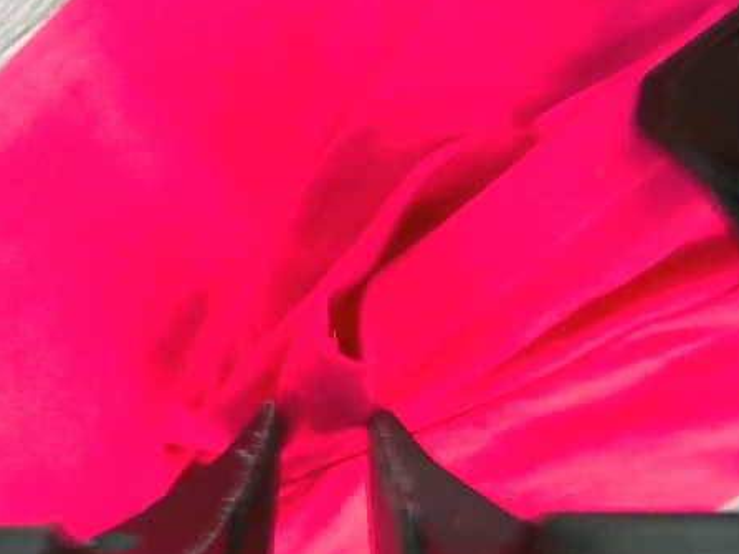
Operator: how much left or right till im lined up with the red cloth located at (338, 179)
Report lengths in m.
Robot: right 0.003 metres
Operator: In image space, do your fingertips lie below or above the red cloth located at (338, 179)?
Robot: below
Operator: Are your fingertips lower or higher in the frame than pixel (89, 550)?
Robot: higher
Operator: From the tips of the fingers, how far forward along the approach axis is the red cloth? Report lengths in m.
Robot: around 0.054 metres
